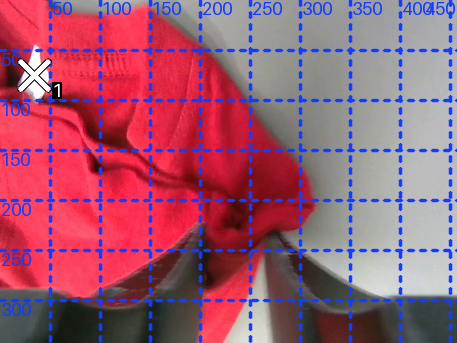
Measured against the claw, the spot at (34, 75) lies left.
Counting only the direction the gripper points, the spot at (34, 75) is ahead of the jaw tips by 2.4 inches.
